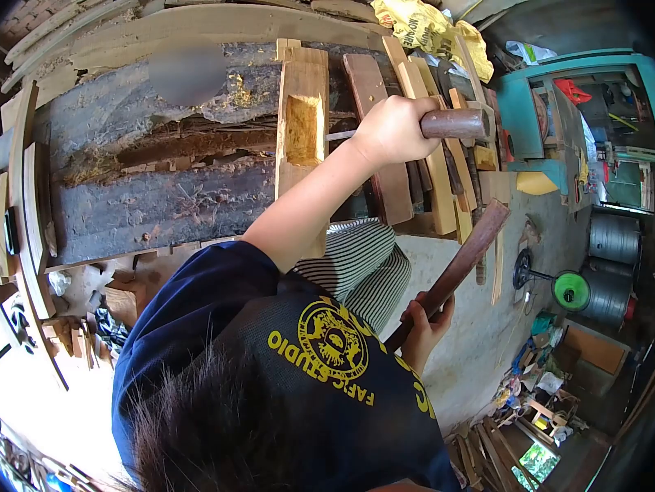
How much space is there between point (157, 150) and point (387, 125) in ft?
1.81

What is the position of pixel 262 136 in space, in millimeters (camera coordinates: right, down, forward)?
(-167, -287, 598)

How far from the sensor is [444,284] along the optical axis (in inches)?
14.17

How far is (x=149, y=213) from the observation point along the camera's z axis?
0.36 metres

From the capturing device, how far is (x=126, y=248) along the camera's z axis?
0.36 metres

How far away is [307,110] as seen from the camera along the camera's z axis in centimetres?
40.5

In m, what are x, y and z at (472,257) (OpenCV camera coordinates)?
(0.218, 0.016, 0.334)

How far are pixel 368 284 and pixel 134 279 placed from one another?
104.9cm

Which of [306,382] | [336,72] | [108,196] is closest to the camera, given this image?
[306,382]

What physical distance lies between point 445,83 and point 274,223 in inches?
23.03

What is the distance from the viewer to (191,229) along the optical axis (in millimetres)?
397

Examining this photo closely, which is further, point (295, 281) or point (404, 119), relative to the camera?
point (295, 281)

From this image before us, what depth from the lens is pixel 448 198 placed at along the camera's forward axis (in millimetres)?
514

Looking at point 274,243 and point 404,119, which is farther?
point 274,243

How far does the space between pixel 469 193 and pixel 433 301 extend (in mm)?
322

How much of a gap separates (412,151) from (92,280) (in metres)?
1.38

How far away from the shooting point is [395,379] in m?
0.24

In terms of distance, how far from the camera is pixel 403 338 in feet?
1.35

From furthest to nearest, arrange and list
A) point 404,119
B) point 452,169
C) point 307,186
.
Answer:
point 452,169 → point 307,186 → point 404,119

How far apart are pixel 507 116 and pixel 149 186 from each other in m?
1.90

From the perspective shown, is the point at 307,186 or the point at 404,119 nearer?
the point at 404,119

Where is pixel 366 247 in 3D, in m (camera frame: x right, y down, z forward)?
(0.097, 0.003, 0.626)

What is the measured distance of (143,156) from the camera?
0.47m
